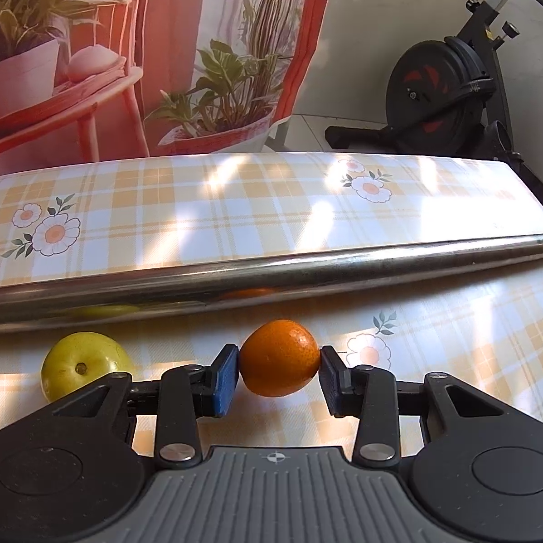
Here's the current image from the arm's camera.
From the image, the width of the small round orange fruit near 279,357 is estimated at three centimetres.
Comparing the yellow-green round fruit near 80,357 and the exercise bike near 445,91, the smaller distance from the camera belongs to the yellow-green round fruit.
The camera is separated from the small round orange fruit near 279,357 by thirteen centimetres.
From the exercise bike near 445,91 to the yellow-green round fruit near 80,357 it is one hundred sixteen centimetres.
